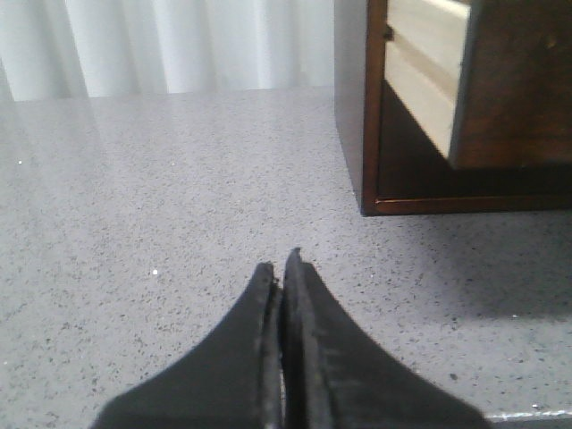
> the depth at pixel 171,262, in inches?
12.7 in.
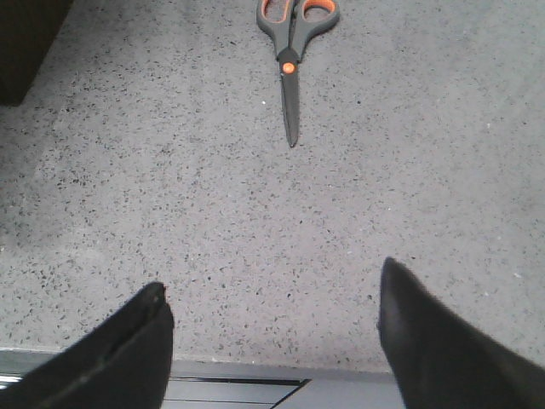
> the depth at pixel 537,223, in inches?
12.5 in.
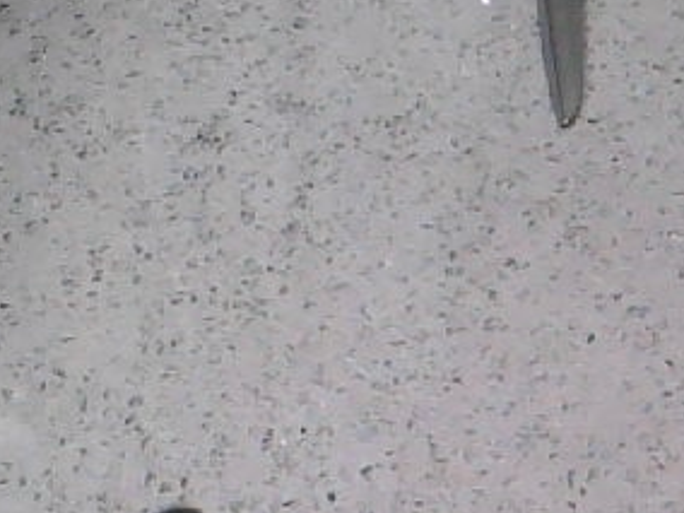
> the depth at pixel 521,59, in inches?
13.3 in.
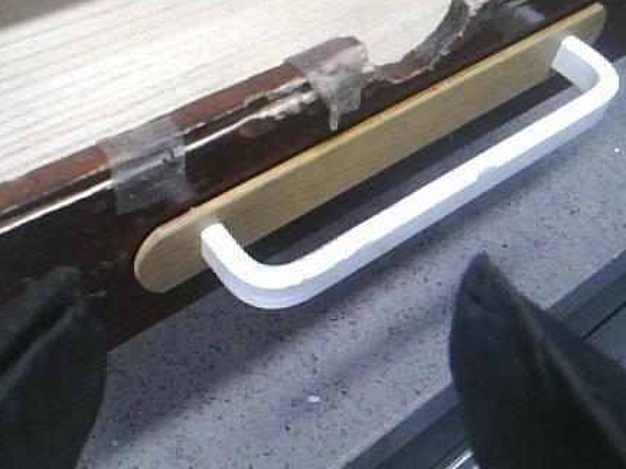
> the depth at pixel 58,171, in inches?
6.5 in.
